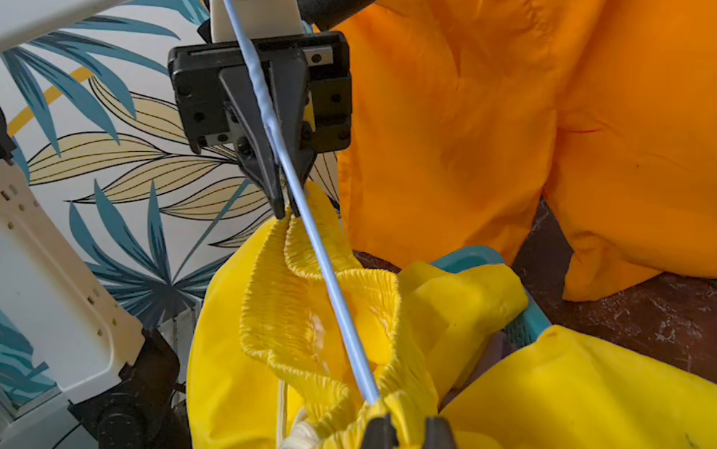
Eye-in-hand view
- Depth estimate for the point at (64,207), please.
A) 28 cm B) 73 cm C) 45 cm
- B
- What depth does the camera see the point at (105,354) at?
A) 45 cm B) 23 cm C) 12 cm D) 86 cm
- A
- Tell me which of the point at (52,309) and the point at (429,166) sits nearer to the lens.
A) the point at (429,166) B) the point at (52,309)
- B
- How far off is the point at (472,126) from whoever took this picture?
A) 54 cm B) 25 cm C) 37 cm
- A
- From where this photo was taken, how far away is the point at (679,91)?
A) 39 cm B) 20 cm
- A
- How far is it from the point at (202,124) over to the point at (105,354)?
A) 36 cm B) 25 cm
- B
